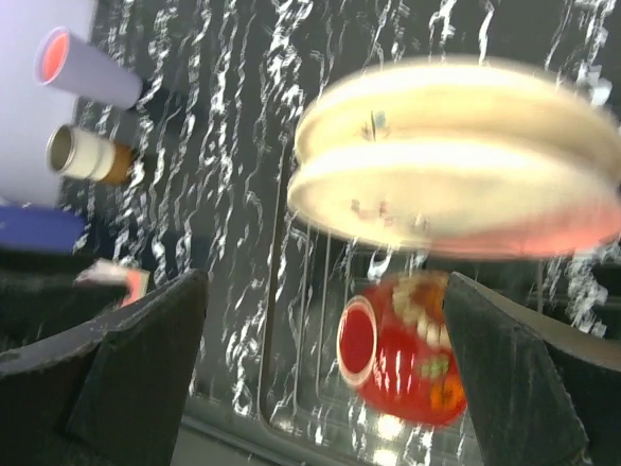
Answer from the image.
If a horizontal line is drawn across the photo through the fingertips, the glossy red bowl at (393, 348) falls below it.
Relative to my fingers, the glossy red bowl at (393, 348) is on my right.
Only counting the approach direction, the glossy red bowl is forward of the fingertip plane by 3.2 cm.
